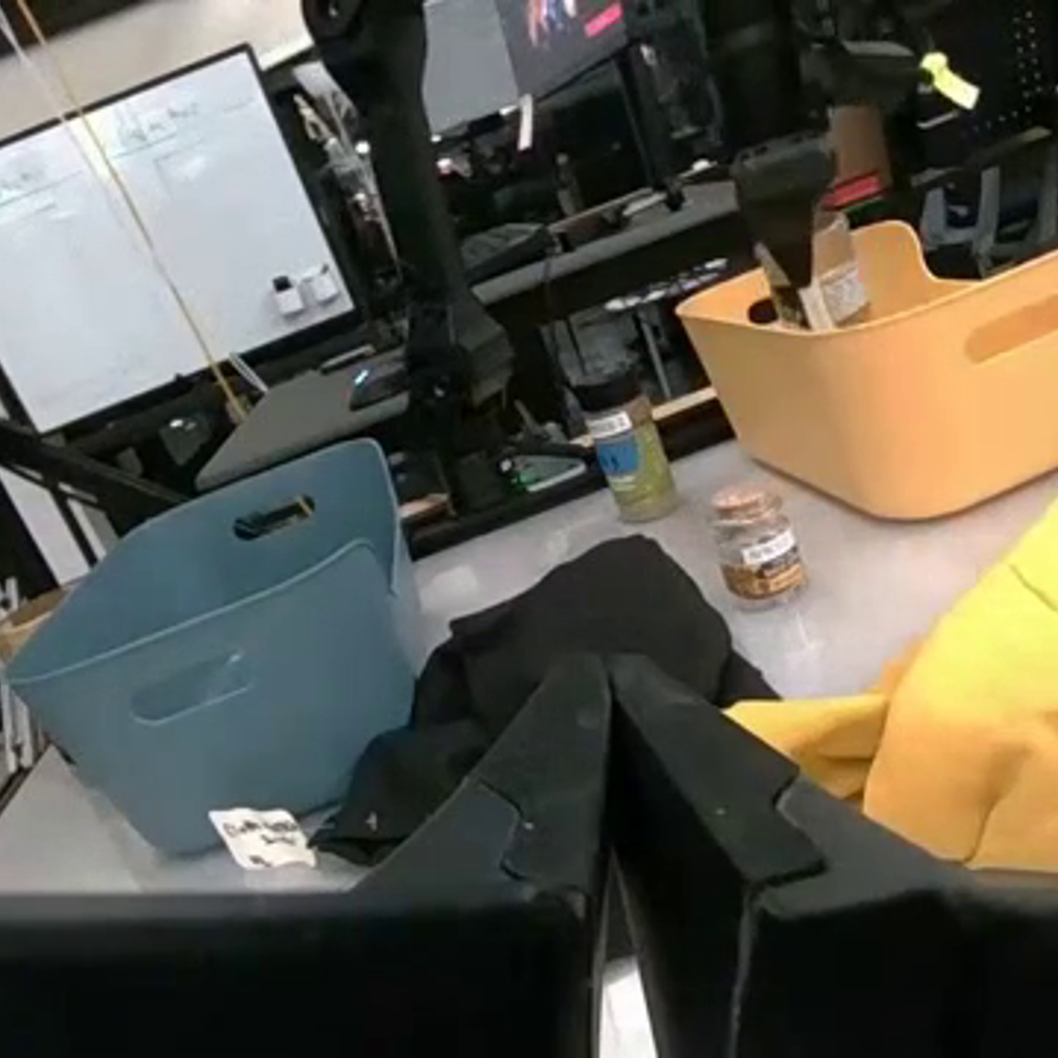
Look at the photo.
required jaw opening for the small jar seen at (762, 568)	0.038 meters.
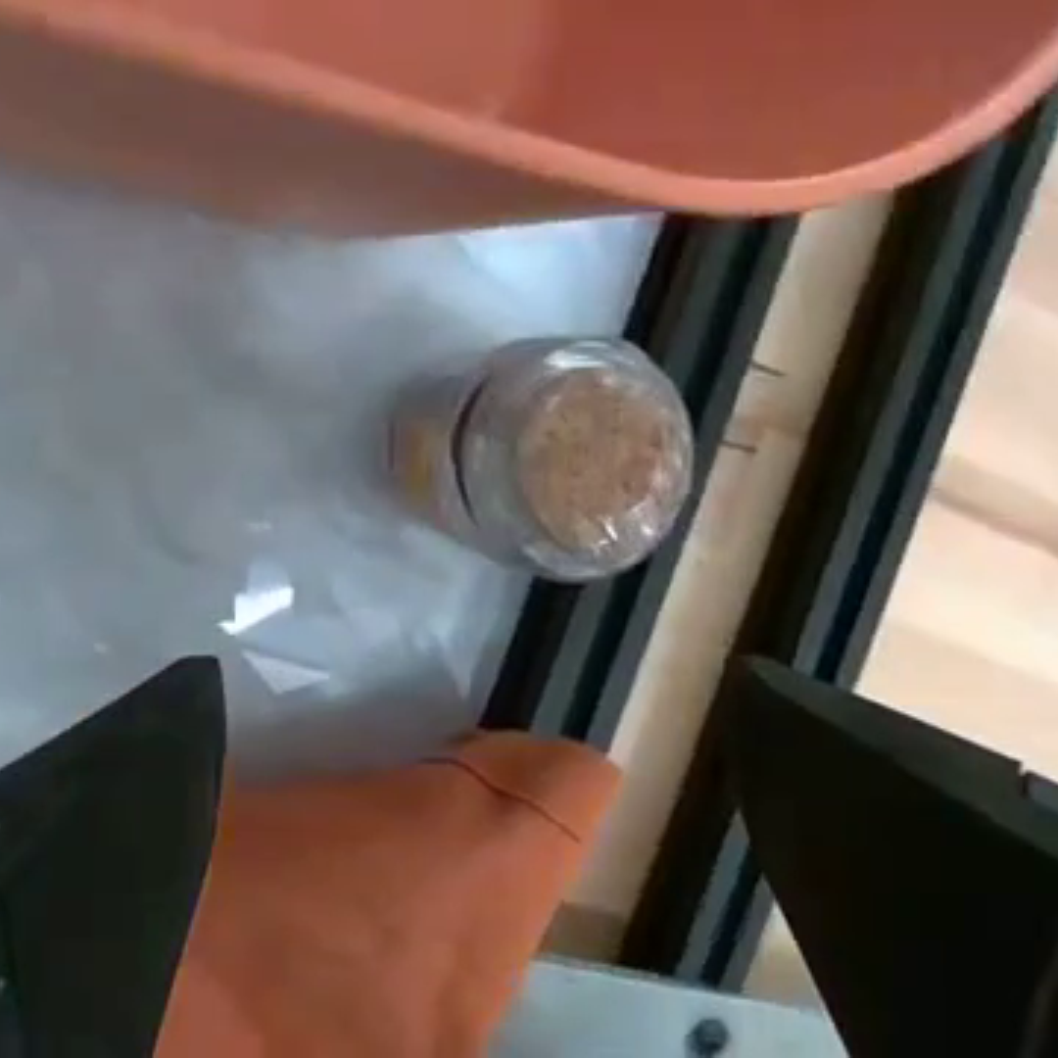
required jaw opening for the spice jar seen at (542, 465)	0.038 meters.
